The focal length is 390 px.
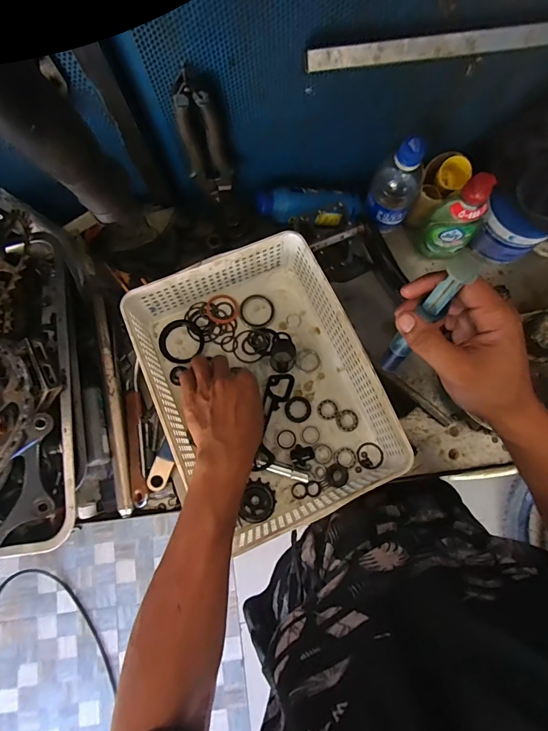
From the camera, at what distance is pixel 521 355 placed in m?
0.296

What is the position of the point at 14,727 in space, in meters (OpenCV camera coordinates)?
(-0.796, 1.109, 1.200)

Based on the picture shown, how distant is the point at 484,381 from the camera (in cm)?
30.0

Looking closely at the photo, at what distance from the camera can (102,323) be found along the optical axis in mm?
541

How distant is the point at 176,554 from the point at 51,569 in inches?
50.28

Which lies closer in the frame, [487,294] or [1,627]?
[487,294]

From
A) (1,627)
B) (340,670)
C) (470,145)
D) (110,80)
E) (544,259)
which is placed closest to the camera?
(340,670)

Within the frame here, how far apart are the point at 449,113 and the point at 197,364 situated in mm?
422

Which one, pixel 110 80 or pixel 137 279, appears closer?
pixel 110 80

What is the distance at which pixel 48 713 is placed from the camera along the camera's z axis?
117.8 cm

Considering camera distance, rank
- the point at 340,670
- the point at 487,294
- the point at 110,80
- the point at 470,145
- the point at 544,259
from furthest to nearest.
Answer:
1. the point at 544,259
2. the point at 470,145
3. the point at 110,80
4. the point at 487,294
5. the point at 340,670

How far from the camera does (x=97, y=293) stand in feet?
1.828

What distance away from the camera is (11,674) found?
4.073ft

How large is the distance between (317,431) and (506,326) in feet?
0.909

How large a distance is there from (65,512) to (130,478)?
9.8 cm

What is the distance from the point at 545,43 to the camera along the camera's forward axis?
376mm

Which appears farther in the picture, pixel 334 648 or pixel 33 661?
pixel 33 661

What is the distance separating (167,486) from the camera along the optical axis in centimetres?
52.0

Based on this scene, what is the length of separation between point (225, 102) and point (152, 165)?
0.359 ft

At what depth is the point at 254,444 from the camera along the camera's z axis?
1.364 feet

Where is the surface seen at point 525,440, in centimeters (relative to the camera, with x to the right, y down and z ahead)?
(20.1, 6.0, 31.3)

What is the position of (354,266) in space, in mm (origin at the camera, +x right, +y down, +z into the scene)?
(122, -149, 593)

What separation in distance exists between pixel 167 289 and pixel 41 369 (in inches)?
6.83
